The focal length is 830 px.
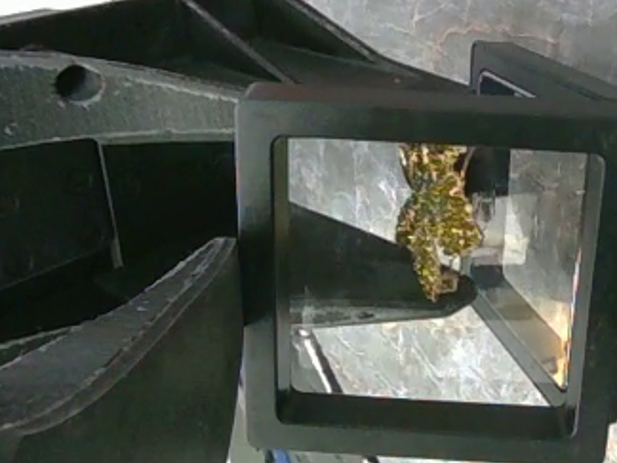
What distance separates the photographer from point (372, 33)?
311mm

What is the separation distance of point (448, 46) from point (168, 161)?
3.92 inches

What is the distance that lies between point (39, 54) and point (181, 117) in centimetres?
3.0

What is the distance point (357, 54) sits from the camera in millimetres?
197

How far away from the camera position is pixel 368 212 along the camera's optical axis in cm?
16.2

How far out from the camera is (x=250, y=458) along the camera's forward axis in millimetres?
433

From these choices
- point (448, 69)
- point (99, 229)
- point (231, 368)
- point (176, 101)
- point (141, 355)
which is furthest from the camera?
point (448, 69)

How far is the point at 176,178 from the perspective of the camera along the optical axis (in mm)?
221

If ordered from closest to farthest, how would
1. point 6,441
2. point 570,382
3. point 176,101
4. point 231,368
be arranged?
point 6,441 → point 231,368 → point 570,382 → point 176,101

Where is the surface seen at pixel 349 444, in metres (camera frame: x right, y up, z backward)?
(0.008, -0.040, -0.160)

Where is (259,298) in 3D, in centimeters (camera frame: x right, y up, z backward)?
(-0.8, -1.1, -15.0)

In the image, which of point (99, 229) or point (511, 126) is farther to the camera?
point (99, 229)

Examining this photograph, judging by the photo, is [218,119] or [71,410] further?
[218,119]

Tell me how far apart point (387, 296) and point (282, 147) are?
4.2 centimetres

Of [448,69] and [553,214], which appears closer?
[553,214]

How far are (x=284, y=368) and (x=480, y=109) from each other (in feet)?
0.20

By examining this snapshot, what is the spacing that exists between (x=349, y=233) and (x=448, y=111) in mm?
38

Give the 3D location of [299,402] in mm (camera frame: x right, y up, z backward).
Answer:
(-1, -32, -163)

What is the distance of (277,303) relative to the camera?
151mm

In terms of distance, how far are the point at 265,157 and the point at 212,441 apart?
4.7 centimetres

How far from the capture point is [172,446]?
0.10 meters

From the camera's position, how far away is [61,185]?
0.677 feet

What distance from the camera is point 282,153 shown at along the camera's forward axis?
14.7 centimetres
